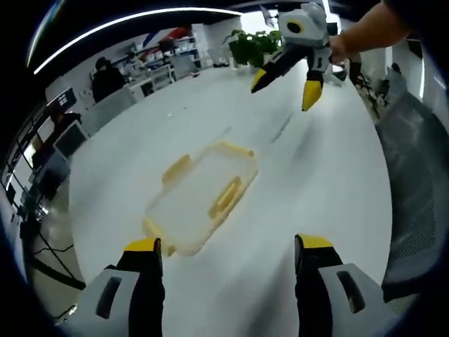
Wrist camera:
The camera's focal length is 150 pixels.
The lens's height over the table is 0.170m.
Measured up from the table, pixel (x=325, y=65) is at 0.146m.
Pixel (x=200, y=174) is 0.000m above the table.
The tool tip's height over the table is 0.047m.
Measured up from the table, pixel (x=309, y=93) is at 0.104m.
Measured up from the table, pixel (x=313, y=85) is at 0.116m.
